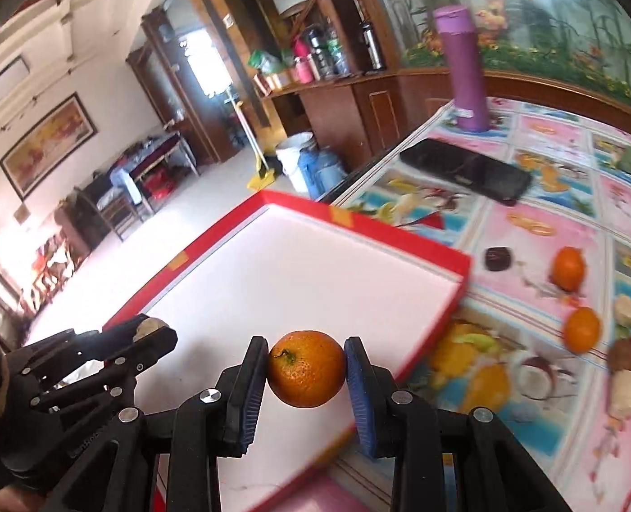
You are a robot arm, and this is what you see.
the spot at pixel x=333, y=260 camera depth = 0.24 metres
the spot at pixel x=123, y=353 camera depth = 0.13 metres
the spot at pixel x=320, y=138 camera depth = 1.70 metres
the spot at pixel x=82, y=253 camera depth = 3.11 metres
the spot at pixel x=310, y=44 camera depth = 1.42 metres
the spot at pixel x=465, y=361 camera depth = 0.15 metres
